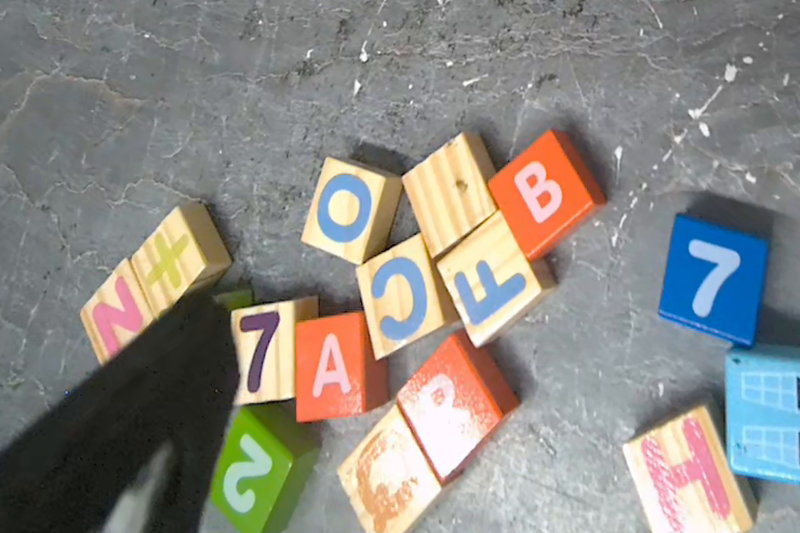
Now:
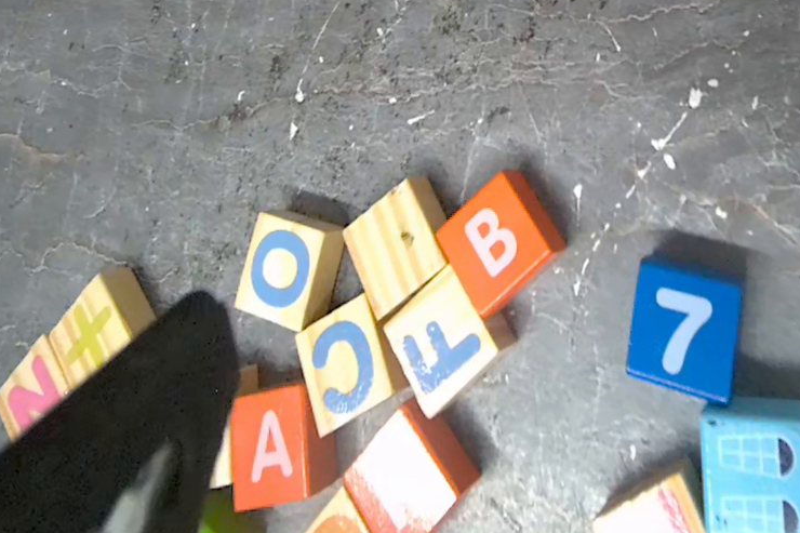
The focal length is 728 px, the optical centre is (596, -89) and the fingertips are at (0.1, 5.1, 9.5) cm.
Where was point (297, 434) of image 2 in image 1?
[355, 356]
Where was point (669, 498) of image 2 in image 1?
[694, 429]
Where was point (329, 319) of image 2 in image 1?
[387, 255]
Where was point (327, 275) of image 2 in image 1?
[386, 215]
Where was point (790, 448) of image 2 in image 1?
out of view
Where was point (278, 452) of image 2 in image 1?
[337, 371]
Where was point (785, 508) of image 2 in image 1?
out of view
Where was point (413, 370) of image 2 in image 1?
[463, 304]
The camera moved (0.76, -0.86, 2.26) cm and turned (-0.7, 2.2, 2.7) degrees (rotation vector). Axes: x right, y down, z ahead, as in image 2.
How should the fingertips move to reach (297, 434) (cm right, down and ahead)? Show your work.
Same point in image 1: (355, 356)
Lens distortion: small
Corrected for the turn = (355, 356) rotated by (0.7, -2.2, -2.7) degrees = (347, 361)
Disparity in y = 361 - 434 = -73 px
Pixels from centre = 361 - (-89) = 450 px
Depth = (focal length · move down - pixels from centre · move ahead) / disparity = (728 · (-0.86) - 450 · 2.26) / (-73) = (-626.08 - 1017) / (-73) = -1643.08 / (-73) = 22.5 cm
Right of the camera ≈ -9.3 cm
Down from the camera ≈ 15.1 cm
Offset = (right, down, depth) - fingertips = (-9.3, 15.1, 22.5) - (0.1, 5.1, 9.5) = (-9.4, 10.0, 13.0) cm
Would the fingertips close on that exact spot? no
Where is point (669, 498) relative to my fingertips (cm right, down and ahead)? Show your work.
Same point in image 1: (694, 429)
Lens distortion: small
Corrected for the turn = (694, 429) rotated by (0.7, -2.2, -2.7) degrees = (689, 409)
Disparity in y = 409 - 498 = -89 px
Pixels from centre = 409 - (-89) = 498 px
Depth = (focal length · move down - pixels from centre · move ahead) / disparity = (728 · (-0.86) - 498 · 2.26) / (-89) = (-626.08 - 1125.48) / (-89) = -1751.56 / (-89) = 19.7 cm
Right of the camera ≈ 2.0 cm
Down from the camera ≈ 14.9 cm
Offset = (right, down, depth) - fingertips = (2.0, 14.9, 19.7) - (0.1, 5.1, 9.5) = (1.9, 9.8, 10.2) cm
Would the fingertips close on that exact spot? no
